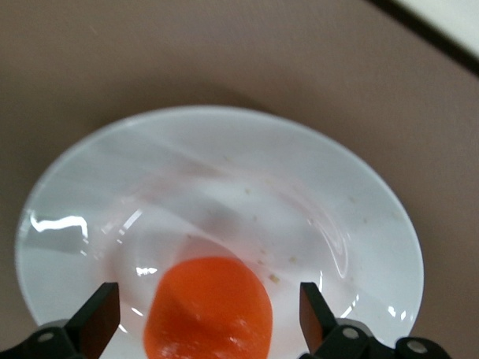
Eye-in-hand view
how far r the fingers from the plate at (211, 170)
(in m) about 0.064m
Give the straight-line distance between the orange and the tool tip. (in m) about 0.012m
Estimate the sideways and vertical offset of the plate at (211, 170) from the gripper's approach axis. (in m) right: 0.001m; up: 0.063m
